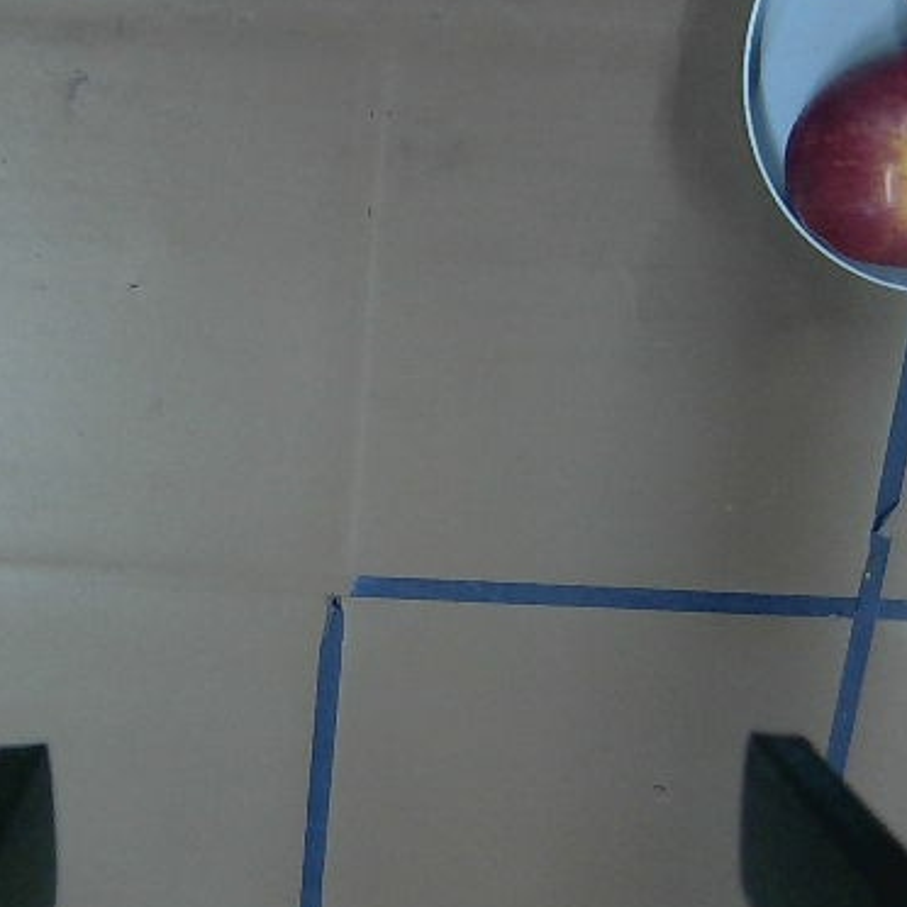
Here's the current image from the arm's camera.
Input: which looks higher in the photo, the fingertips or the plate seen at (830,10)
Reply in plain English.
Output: In the photo, the plate seen at (830,10) appears higher than the fingertips.
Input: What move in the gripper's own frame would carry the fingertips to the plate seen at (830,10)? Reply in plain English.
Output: You'd move 7.3 inches to the right, 6.4 inches up and 11.5 inches forward.
